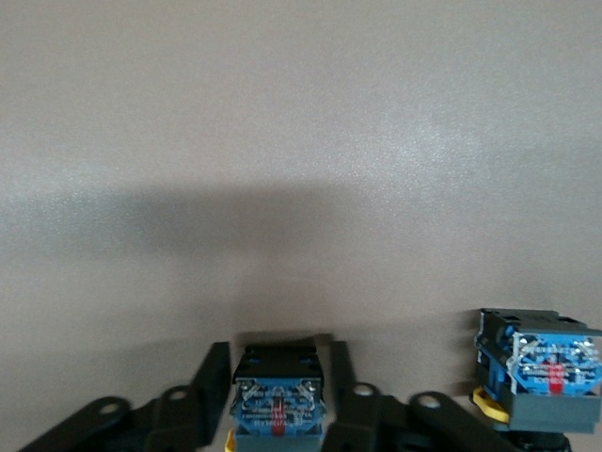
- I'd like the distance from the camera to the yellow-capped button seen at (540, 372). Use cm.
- 13.1 centimetres
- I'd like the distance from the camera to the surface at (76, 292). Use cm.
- 15.9 centimetres
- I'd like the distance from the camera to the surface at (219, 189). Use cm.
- 15.3 centimetres
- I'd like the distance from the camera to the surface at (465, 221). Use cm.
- 15.2 centimetres
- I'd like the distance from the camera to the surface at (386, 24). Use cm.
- 14.5 centimetres
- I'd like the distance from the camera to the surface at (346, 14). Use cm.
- 14.5 centimetres
